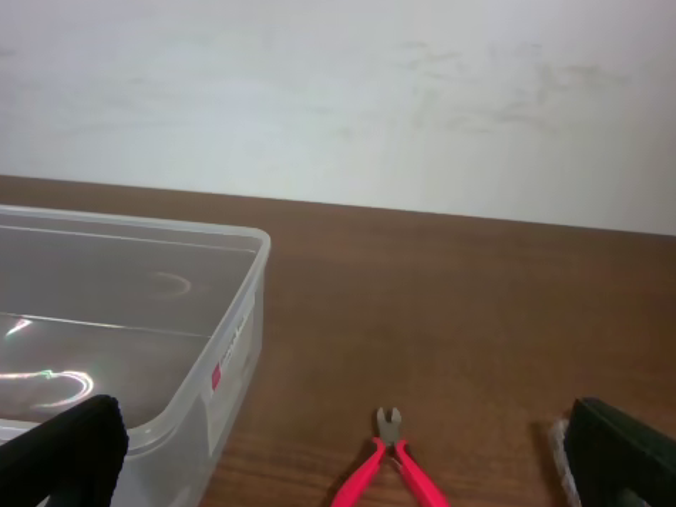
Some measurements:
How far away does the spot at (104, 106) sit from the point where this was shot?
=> I'd say 61.5 cm.
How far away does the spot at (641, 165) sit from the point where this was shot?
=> I'd say 55.9 cm.
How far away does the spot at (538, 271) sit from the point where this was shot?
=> I'd say 49.9 cm.
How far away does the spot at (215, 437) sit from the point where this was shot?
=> I'd say 26.4 cm.
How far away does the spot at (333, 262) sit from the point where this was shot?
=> I'd say 49.7 cm.
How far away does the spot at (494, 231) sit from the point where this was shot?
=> I'd say 58.1 cm.
